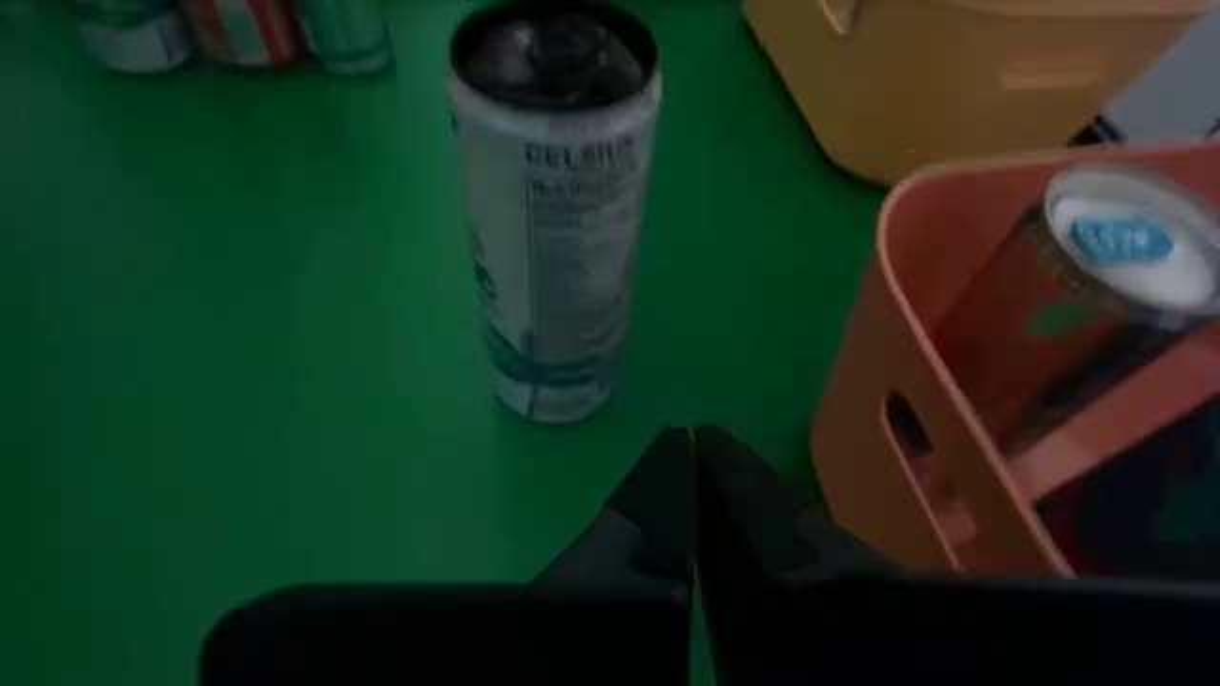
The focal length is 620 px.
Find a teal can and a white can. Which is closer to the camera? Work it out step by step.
Teal can: pixel (366, 48), depth ≈ 38.5 cm
White can: pixel (557, 77), depth ≈ 15.9 cm
Compare the depths: 15.9 < 38.5
Answer: white can
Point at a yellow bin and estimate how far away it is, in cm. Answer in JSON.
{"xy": [929, 79], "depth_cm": 31.0}
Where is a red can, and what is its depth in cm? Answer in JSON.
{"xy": [248, 31], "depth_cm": 37.2}
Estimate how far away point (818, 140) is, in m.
0.39
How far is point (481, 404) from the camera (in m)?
0.27
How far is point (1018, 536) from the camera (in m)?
0.13
